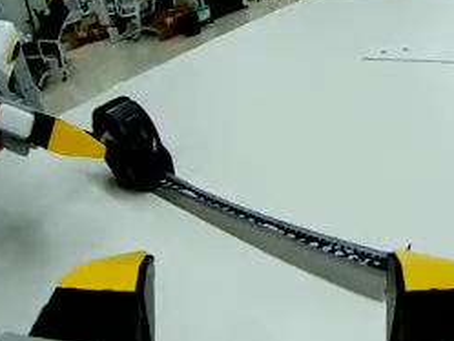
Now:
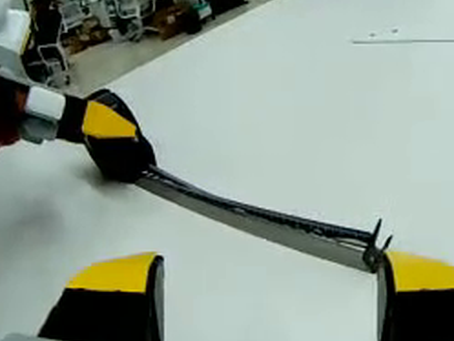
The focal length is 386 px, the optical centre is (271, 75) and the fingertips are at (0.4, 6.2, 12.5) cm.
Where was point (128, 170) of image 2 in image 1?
[145, 178]
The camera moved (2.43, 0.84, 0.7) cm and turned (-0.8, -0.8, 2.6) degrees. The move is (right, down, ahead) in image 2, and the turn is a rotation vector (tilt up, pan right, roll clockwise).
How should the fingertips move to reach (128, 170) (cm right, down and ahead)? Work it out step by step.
Same point in image 1: (145, 178)
Lens distortion: too large to triangulate
Depth ≈ 34.3 cm
Right of the camera ≈ -13.7 cm
Down from the camera ≈ 9.1 cm
From the fingertips = (right, down, depth) − fingertips = (-13.7, 9.1, 34.3) − (0.4, 6.2, 12.5) = (-14.1, 2.9, 21.8) cm
Between the fingers? no
